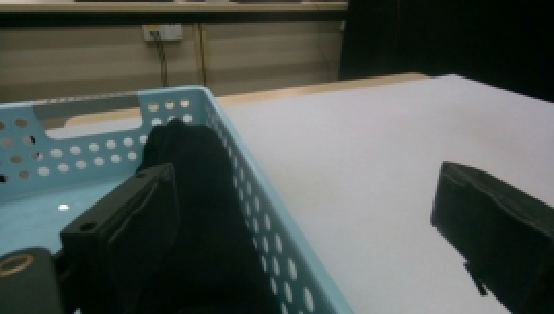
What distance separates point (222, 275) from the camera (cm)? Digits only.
13.9
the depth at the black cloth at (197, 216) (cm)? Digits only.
16.8
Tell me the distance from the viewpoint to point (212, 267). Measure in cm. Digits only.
14.2
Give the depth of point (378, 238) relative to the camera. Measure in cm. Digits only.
23.1
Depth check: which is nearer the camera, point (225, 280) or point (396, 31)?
point (225, 280)
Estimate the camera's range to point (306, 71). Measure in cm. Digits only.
183.1
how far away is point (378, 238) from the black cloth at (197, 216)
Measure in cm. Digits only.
14.8
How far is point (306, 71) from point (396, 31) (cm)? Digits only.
57.1
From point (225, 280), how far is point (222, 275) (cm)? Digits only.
0.3
